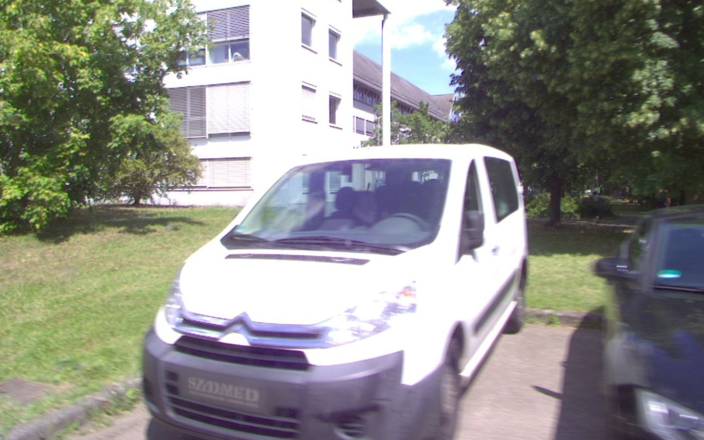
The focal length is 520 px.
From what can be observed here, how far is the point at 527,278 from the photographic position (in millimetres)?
6054

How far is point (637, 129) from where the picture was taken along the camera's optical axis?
1063 centimetres

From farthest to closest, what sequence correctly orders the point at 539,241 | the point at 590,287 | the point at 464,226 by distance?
the point at 539,241 → the point at 590,287 → the point at 464,226

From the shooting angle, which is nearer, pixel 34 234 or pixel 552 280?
pixel 552 280

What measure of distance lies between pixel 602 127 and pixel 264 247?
30.9 ft

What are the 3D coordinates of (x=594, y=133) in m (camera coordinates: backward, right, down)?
(-10.74, 4.95, -1.71)

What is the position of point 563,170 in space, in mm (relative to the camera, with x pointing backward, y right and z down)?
(-16223, 6497, -1495)

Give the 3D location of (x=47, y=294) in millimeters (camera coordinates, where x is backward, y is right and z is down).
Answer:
(-6442, -3839, 899)

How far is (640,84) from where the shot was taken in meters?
9.85

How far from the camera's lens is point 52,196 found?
837 cm

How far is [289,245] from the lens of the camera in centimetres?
340

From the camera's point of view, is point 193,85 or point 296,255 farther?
point 193,85

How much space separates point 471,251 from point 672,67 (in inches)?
352

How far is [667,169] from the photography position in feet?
33.4

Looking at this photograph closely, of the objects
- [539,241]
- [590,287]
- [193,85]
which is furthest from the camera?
[193,85]

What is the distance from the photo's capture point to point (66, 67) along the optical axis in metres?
9.61

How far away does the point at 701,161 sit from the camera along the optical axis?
10396 millimetres

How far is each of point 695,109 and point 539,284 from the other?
475 centimetres

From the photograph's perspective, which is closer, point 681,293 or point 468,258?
point 468,258

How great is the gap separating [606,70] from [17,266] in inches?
420

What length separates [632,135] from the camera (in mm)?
10494

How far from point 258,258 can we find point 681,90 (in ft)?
32.0

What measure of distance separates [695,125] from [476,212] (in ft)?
24.9
